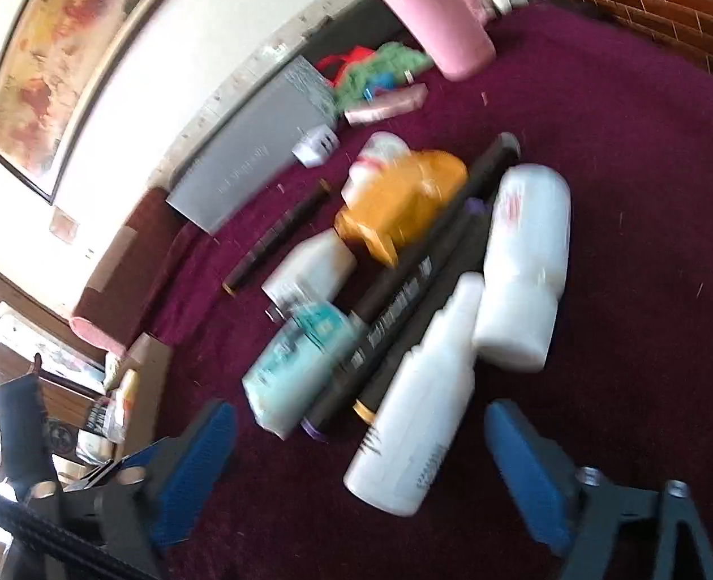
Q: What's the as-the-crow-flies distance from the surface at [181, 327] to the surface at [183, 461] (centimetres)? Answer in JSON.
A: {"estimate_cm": 37.7}
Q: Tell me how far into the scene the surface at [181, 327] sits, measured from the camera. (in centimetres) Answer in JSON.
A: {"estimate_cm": 40.4}
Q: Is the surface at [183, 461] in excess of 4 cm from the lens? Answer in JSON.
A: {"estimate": true}
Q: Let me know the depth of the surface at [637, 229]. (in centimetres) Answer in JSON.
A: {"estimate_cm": 10.9}
